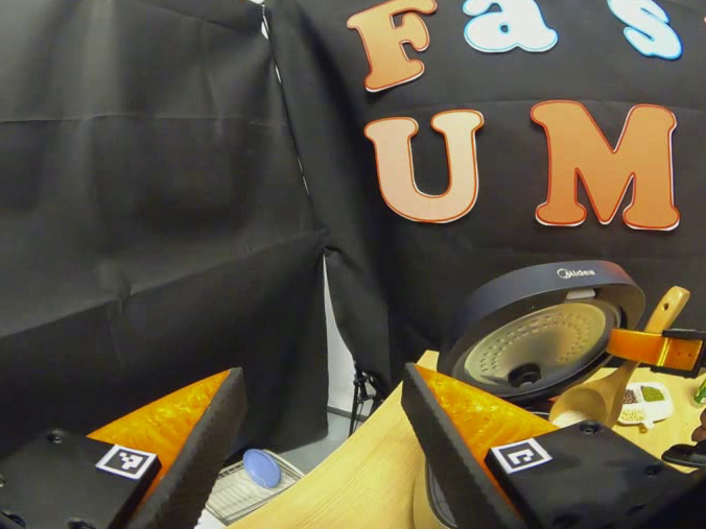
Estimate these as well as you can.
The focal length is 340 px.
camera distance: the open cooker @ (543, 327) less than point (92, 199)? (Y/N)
Y
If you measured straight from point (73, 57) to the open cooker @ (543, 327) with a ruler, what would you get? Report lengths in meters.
They're about 0.89 meters apart.
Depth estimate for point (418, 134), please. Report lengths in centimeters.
It's about 80 centimeters away.
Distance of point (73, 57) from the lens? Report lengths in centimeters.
Close to 34 centimeters.
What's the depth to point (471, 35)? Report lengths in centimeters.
Around 61 centimeters.
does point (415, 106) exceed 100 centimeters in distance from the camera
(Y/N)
N
